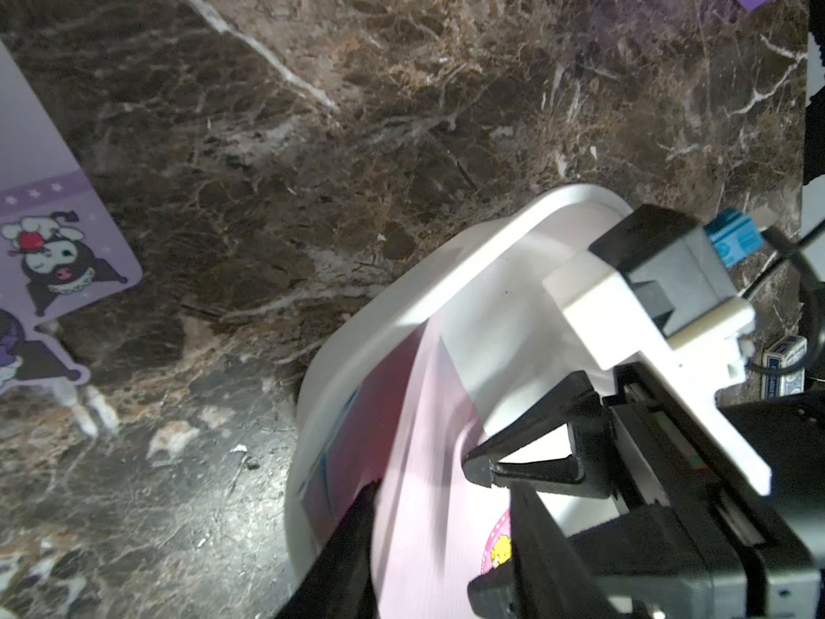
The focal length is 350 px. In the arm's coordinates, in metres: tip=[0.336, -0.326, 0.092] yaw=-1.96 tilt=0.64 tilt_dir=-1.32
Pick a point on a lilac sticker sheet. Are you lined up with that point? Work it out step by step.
Lilac sticker sheet: pixel (34, 242)
Where the gripper would land if lowered straight down: (357, 403)
Offset right in the picture ≈ -0.096 m
Offset up in the picture ≈ 0.066 m
Picture right, in the arm's axes = (cos(yaw), sin(yaw)) = (cos(-1.96), sin(-1.96)) = (-0.379, -0.925)
Picture up, in the arm's axes = (-sin(yaw), cos(yaw)) = (0.925, -0.379)
Move = offset right × picture right + offset up × picture up = -0.096 × (-0.379, -0.925) + 0.066 × (0.925, -0.379) = (0.097, 0.064) m
Target = tip + move = (0.336, -0.326) + (0.097, 0.064) = (0.433, -0.262) m
Length of the move = √(0.097² + 0.064²) = 0.116 m
Lined up (within 0.02 m)? 0.116 ≥ 0.02, so no
